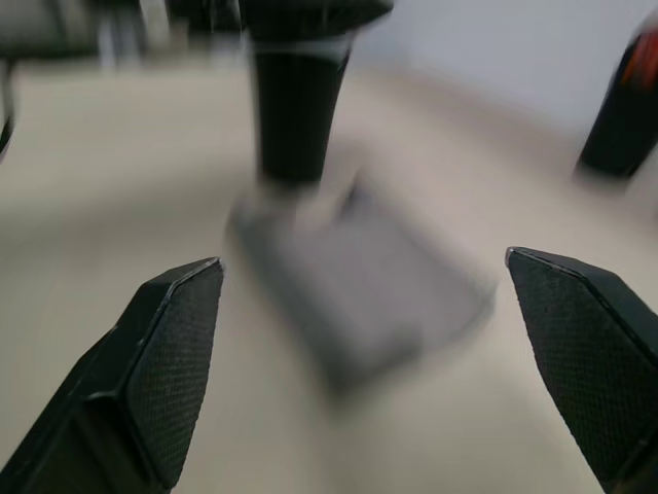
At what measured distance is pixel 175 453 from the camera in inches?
2.76

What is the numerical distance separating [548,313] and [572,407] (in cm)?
1.8

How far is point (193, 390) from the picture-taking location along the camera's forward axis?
0.260ft

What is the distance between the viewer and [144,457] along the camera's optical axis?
61 mm

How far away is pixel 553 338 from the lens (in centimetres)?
8.1

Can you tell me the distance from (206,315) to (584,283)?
0.075 m

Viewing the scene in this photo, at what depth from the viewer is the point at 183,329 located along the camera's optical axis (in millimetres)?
75

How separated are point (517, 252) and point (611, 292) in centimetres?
2.8

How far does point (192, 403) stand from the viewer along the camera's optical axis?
7.8 centimetres

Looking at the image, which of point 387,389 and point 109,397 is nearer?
point 109,397

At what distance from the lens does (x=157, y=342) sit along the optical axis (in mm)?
66

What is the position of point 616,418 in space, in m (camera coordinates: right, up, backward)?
(0.047, -0.028, -0.064)

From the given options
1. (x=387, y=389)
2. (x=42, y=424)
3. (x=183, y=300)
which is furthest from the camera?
(x=387, y=389)

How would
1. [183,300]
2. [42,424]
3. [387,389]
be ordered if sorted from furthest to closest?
[387,389], [183,300], [42,424]

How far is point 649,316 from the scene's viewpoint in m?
0.065

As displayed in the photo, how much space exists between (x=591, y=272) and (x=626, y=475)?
34mm

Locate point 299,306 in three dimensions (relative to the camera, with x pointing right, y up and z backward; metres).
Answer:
(-0.014, -0.035, -0.241)

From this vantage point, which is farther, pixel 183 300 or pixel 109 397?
pixel 183 300

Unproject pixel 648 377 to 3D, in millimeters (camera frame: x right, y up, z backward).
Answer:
(47, -19, -58)

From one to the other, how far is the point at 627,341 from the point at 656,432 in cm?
1.3

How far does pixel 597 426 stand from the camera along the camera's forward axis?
0.224ft

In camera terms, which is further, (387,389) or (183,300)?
(387,389)
